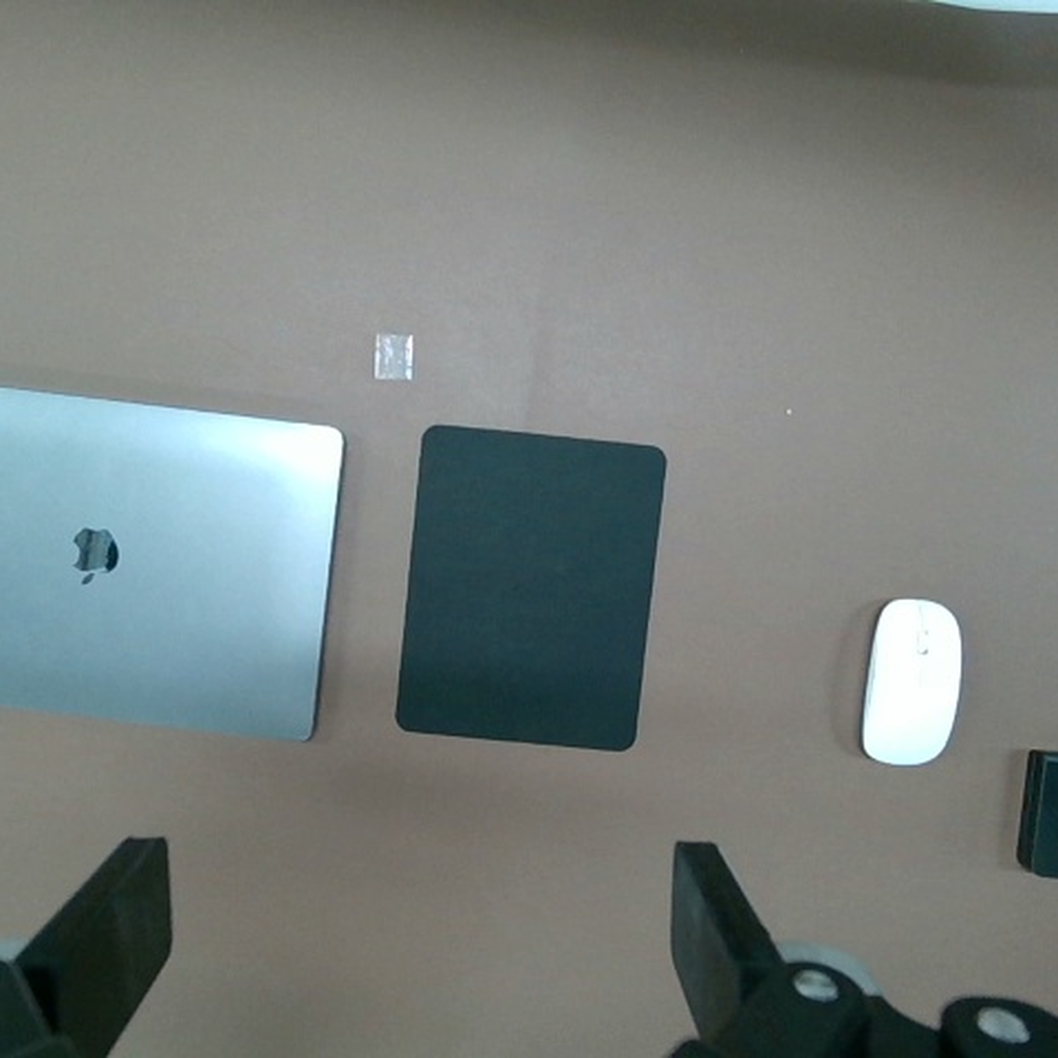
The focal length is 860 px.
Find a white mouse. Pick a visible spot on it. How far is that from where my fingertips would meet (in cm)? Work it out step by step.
Where the fingertips would meet: pixel (422, 861), depth ≈ 16.4 cm
White mouse: pixel (913, 682), depth ≈ 56.3 cm
Forward = object depth - fingertip depth = 56.3 - 16.4 = 39.9 cm
Right of the fingertips ≈ 30.0 cm
Down from the fingertips ≈ 3.3 cm
Straight-line distance = sqrt(forward^2 + right^2 + down^2) = sqrt(39.9^2 + 30.0^2 + 3.3^2) = 50.0 cm
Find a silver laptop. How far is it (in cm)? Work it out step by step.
Pixel: (84, 556)
Opposite edges: (80, 713), (117, 402)
Size in pixels = sqrt((117 - 80)^2 + (713 - 402)^2) = 313 px
Real size ≈ 20.8 cm
Distance = focal length * real size / size in pixels = 860 * 20.8 / 313 = 57.2 cm
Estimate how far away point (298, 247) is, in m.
0.56
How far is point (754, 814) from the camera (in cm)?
58.5
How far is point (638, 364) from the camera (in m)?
0.56
